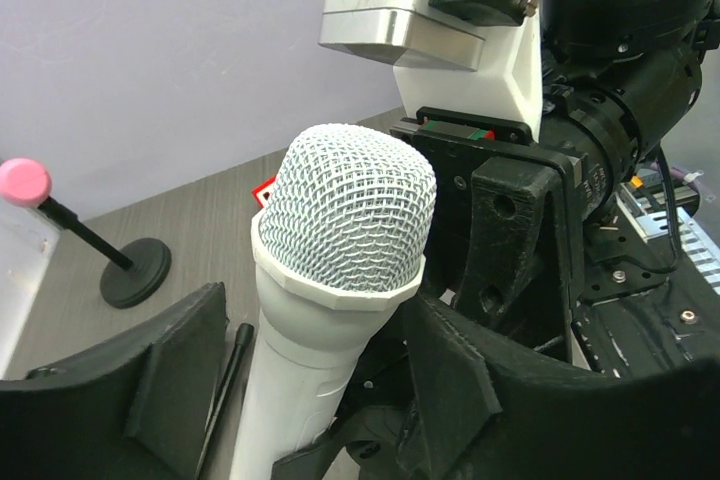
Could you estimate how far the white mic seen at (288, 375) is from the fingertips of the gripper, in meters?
0.030 m.
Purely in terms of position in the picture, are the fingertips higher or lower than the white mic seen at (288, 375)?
Higher.
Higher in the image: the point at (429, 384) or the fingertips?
The fingertips.
